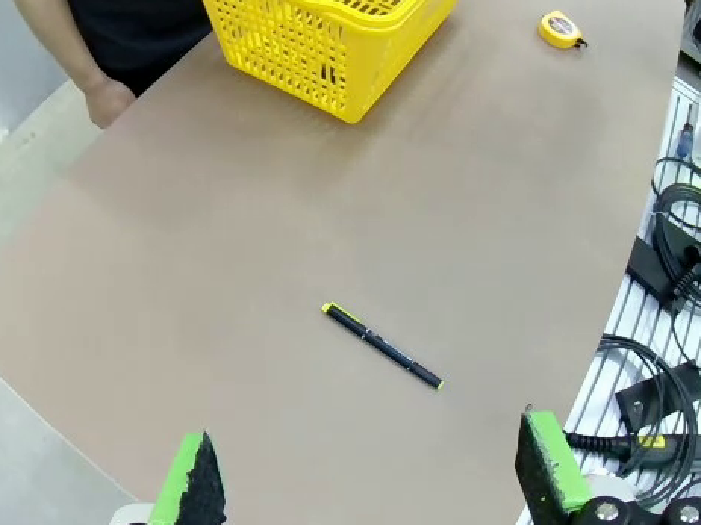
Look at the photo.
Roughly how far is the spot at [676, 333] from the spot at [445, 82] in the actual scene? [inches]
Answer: approximately 19 inches
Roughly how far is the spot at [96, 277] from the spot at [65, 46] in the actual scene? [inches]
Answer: approximately 16 inches
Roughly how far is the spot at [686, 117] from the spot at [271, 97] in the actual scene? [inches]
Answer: approximately 32 inches
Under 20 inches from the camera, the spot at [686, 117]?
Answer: no
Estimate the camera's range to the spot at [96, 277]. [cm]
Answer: approximately 51 centimeters
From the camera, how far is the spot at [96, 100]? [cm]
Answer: approximately 79 centimeters
